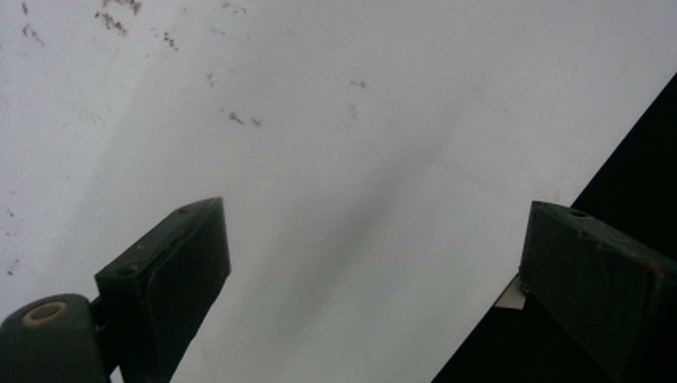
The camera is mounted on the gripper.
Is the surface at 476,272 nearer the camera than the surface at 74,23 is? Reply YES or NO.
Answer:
NO
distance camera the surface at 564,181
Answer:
20.9 cm
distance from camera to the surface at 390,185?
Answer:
19.7 cm
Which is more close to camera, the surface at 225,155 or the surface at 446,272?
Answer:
the surface at 225,155
